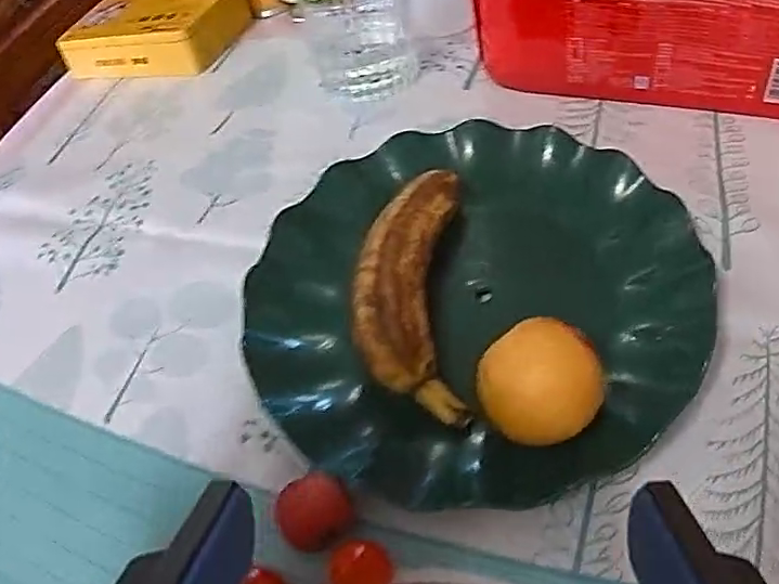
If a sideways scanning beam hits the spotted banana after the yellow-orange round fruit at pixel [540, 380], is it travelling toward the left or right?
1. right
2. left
2.
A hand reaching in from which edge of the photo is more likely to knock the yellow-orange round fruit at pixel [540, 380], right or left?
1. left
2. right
2.
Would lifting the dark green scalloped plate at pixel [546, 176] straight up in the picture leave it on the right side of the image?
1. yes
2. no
1.
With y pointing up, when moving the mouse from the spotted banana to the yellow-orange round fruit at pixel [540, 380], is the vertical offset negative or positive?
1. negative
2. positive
1.
